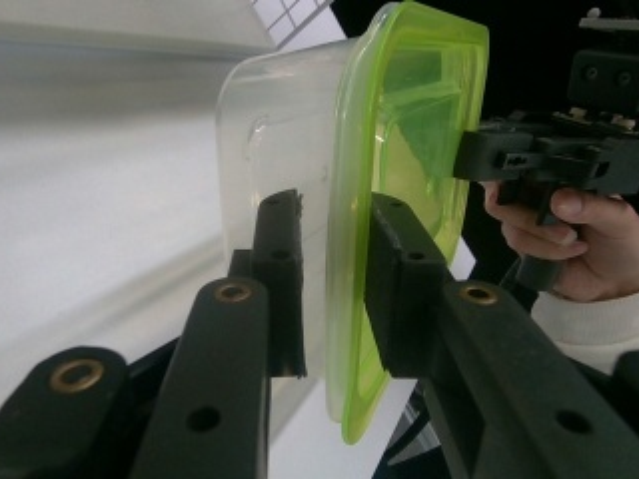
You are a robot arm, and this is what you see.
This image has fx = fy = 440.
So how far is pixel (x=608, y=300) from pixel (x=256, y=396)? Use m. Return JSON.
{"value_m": 0.319}
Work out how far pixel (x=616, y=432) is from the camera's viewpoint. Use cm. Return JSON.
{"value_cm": 5.0}
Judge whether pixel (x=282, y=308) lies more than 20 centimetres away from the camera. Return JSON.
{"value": false}
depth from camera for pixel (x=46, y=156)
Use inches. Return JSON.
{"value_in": 7.4}
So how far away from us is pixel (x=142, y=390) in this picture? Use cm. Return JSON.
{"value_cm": 6.4}
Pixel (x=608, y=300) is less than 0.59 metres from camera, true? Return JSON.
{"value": true}
